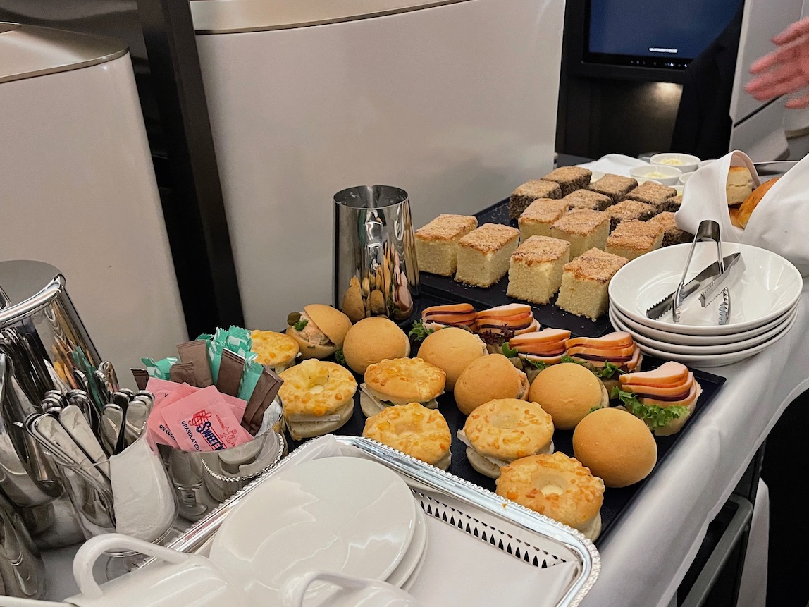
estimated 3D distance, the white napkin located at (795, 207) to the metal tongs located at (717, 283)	11.9cm
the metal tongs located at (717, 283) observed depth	89.3cm
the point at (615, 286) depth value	86.0cm
